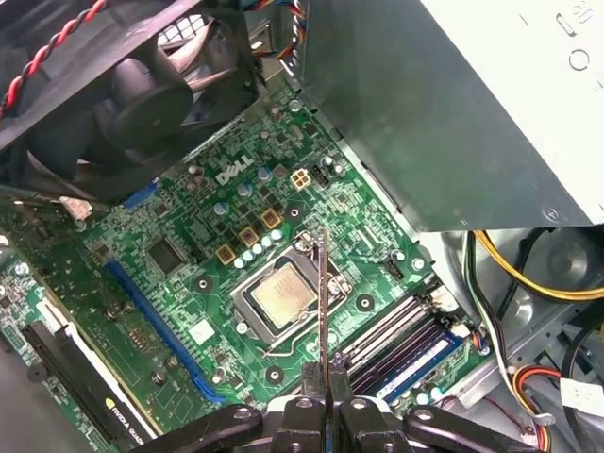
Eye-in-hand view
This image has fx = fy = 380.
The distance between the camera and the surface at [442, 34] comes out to 0.109 m.
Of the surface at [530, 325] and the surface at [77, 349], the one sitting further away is the surface at [530, 325].
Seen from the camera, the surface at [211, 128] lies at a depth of 0.194 m.
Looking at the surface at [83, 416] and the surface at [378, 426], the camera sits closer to the surface at [378, 426].
